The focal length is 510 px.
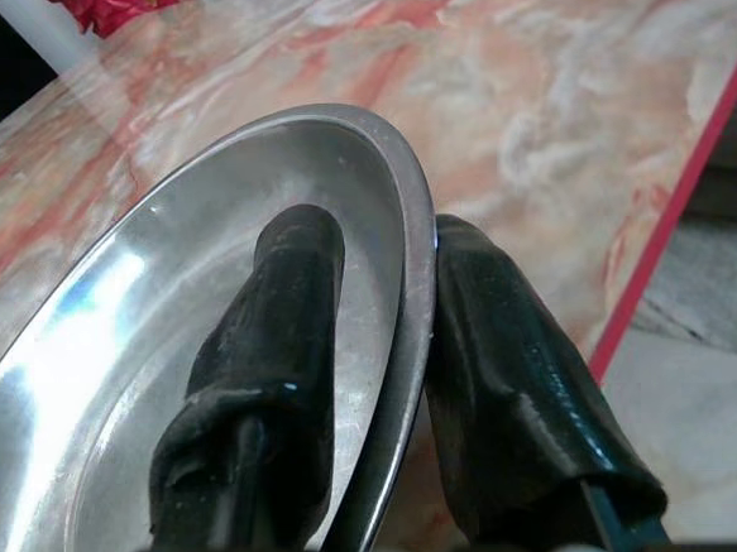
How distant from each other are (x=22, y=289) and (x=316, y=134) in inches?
9.94

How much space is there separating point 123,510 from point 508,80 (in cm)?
21.2

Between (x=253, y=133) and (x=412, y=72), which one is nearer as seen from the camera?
(x=253, y=133)

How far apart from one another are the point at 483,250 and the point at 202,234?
14.8 cm

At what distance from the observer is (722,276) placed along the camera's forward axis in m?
0.872

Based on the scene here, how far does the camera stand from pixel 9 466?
171mm

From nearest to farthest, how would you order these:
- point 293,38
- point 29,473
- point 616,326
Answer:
1. point 616,326
2. point 29,473
3. point 293,38

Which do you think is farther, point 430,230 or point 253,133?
point 253,133

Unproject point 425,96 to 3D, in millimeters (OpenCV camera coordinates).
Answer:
(25, -81, 226)

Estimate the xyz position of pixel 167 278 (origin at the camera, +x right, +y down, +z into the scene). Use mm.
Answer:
(-81, 1, 200)

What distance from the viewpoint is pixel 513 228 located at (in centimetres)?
15.6

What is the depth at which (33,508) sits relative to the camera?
0.542 ft

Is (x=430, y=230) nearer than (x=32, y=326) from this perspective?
Yes

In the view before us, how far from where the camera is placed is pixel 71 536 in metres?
0.152

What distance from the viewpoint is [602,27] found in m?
0.209

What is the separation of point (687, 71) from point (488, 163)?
0.072 meters

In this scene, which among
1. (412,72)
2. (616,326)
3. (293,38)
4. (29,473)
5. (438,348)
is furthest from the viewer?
(293,38)

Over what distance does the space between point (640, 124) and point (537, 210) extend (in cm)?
4.4

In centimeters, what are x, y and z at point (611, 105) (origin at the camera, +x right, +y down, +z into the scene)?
(8.3, -5.8, 17.3)

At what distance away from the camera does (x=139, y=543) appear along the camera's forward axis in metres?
0.139

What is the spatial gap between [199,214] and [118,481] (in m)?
0.100

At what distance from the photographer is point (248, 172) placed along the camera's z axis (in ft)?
0.612

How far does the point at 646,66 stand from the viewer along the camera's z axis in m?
0.181
